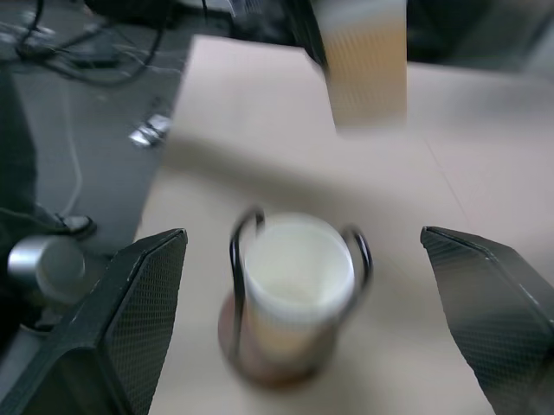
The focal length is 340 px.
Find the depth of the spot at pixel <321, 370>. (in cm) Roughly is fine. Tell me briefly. About 28 centimetres from the camera.
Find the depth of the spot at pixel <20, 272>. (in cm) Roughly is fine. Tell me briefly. About 39 centimetres from the camera.
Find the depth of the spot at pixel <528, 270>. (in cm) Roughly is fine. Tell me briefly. About 7 centimetres from the camera.
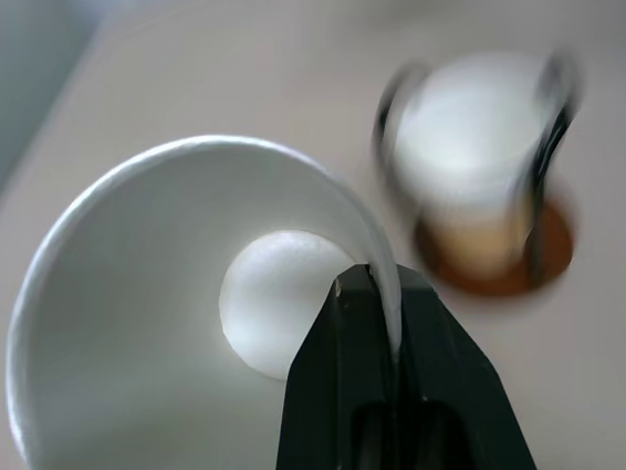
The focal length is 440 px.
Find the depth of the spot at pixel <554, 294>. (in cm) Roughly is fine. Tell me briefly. About 26 centimetres from the camera.
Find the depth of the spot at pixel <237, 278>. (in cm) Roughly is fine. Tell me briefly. About 13 centimetres from the camera.
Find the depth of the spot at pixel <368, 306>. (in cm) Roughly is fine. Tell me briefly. About 7 centimetres from the camera.
